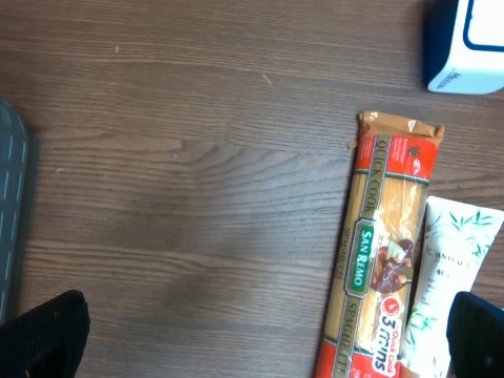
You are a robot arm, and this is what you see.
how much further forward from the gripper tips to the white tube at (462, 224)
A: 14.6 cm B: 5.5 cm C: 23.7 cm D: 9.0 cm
C

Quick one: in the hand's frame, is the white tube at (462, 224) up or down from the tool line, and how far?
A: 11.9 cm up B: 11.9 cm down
B

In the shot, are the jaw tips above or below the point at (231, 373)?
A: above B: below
A

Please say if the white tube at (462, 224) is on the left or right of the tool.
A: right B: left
A

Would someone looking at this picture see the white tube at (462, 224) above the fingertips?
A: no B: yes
B

